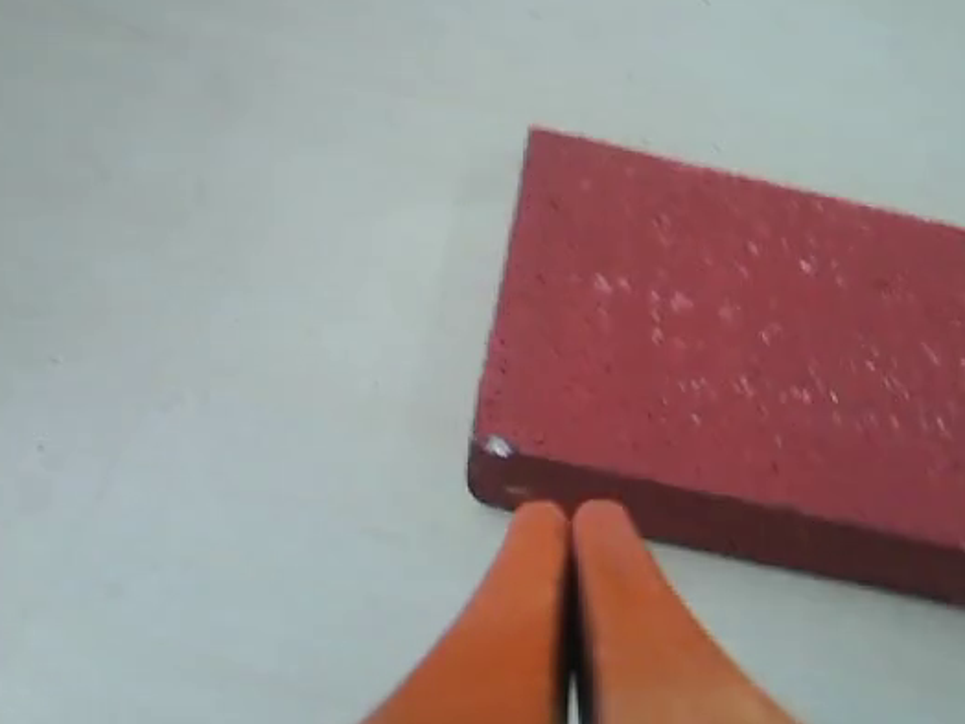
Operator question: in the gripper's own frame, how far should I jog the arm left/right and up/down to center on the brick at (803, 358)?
0.075 m right / 0.037 m down
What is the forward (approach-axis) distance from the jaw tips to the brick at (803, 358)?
About 0.167 m
